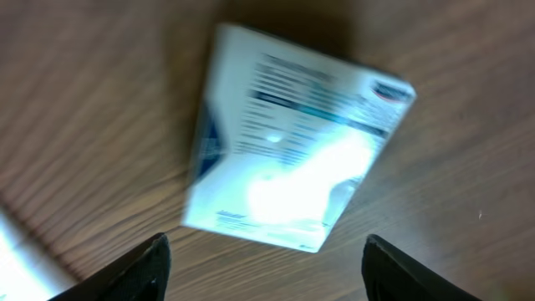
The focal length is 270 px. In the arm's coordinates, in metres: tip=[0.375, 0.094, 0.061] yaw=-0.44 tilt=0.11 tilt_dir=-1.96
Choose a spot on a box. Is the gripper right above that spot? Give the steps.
Box: pixel (303, 109)
Going straight down, the gripper lands at: (264, 172)
Gap right in the image ≈ 0.018 m
Gap up in the image ≈ 0.033 m
Image right, in the arm's axes = (cos(yaw), sin(yaw)) = (cos(-0.44), sin(-0.44)) = (0.905, -0.426)
Image up, in the arm's axes = (-sin(yaw), cos(yaw)) = (0.426, 0.905)
Move = gap right × image right + gap up × image up = 0.018 × (0.905, -0.426) + 0.033 × (0.426, 0.905) = (0.030, 0.022) m
New position = tip + move = (0.375, 0.094) + (0.030, 0.022) = (0.405, 0.116) m
Distance to move = √(0.030² + 0.022²) = 0.037 m
Lined up (within 0.02 m)? 0.037 ≥ 0.02, so no
